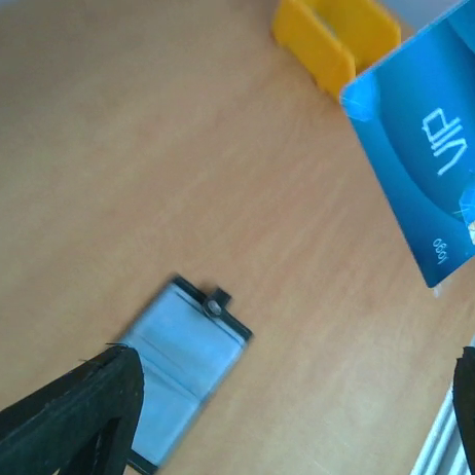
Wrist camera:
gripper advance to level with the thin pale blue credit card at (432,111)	0.045 m
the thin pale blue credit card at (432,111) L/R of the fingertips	right
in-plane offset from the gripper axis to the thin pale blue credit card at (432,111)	0.037 m to the right, 0.052 m up
